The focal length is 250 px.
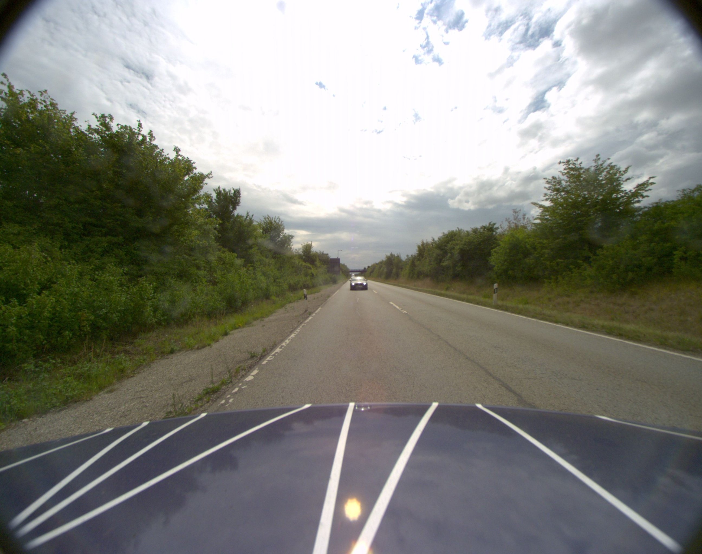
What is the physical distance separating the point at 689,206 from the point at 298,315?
16.8 m

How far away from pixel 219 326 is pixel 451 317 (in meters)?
8.48

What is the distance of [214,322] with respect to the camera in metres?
9.54

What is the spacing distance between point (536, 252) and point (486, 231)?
25.1 feet

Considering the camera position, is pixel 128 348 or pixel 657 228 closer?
pixel 128 348

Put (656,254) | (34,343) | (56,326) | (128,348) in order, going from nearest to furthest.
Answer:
(34,343), (56,326), (128,348), (656,254)

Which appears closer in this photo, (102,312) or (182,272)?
(102,312)

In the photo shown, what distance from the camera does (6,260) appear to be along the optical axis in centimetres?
463

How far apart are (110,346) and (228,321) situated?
4.10m

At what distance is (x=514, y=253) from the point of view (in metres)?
15.9

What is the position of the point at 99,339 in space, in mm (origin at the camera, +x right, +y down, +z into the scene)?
(-5799, 1373, 5652)

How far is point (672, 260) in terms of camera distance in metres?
9.20

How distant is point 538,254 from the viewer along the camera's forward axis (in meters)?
14.4

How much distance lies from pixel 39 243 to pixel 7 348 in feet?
12.3

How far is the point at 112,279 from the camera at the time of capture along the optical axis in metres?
5.86

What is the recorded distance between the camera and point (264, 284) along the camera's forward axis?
49.5ft

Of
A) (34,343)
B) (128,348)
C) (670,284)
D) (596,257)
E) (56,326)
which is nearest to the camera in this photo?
(34,343)

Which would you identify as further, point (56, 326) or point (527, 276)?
point (527, 276)

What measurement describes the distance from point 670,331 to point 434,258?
81.2 feet

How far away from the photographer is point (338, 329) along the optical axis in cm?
772

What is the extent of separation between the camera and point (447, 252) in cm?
2990

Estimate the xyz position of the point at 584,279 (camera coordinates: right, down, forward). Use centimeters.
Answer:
(1068, -3, 1136)

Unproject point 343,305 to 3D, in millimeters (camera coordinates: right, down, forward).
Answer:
(-498, 1435, 13698)
